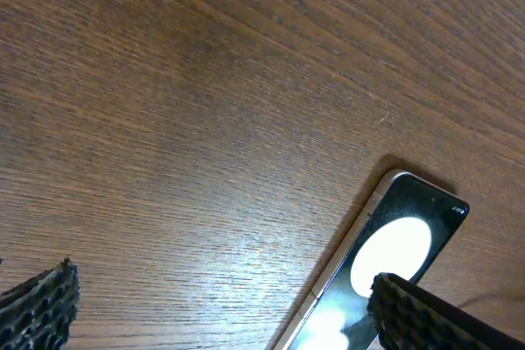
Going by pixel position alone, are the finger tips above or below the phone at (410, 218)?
Below
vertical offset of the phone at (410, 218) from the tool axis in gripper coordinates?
Down by 2.8 cm
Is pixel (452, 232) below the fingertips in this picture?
No
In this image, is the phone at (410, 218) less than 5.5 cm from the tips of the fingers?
No
